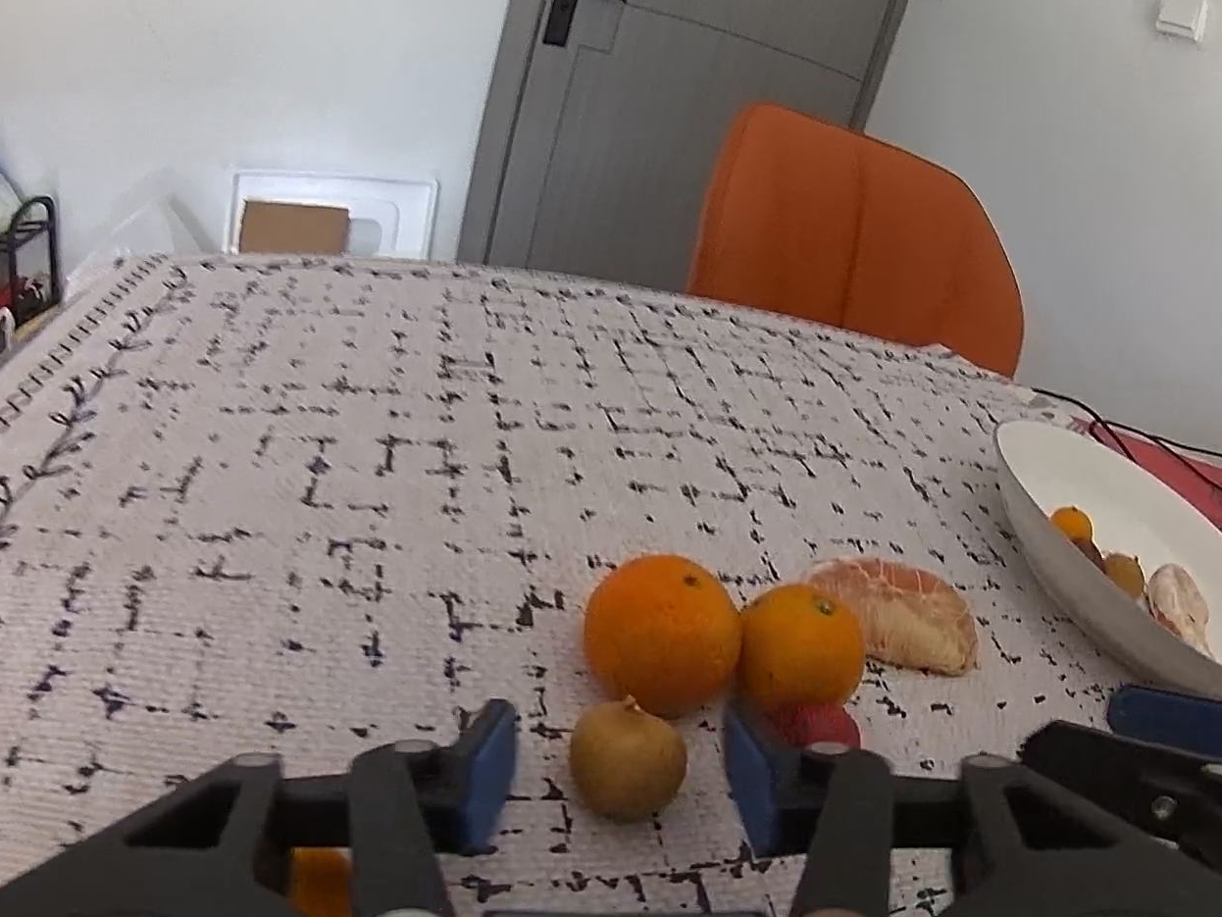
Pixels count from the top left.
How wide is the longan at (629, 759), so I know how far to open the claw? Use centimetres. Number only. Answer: 2.7
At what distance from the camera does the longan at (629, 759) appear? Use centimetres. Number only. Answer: 15.4
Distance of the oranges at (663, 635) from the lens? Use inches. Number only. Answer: 6.9
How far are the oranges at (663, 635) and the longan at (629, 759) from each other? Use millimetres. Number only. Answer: 34
